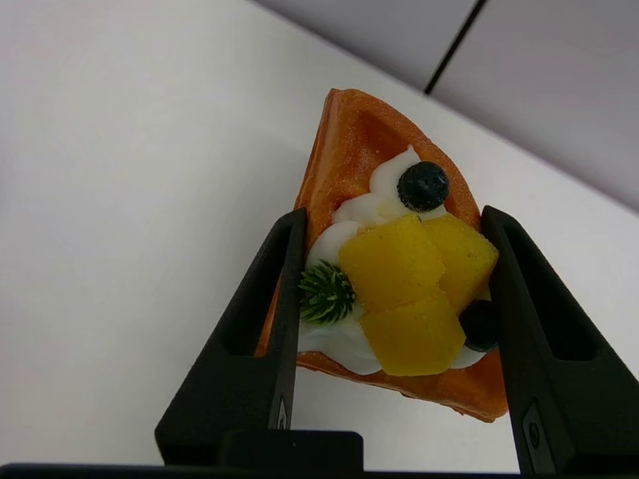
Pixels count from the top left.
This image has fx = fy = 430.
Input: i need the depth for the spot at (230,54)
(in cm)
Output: Roughly 28.6 centimetres from the viewpoint.
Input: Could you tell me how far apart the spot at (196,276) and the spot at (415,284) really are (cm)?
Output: Just about 18.2 centimetres.
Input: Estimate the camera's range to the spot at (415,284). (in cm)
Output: Close to 10.6 centimetres.
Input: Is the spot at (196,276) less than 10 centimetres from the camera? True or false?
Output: False
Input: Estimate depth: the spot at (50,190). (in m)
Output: I'd say 0.264 metres.
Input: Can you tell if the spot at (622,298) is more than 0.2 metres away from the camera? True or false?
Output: True
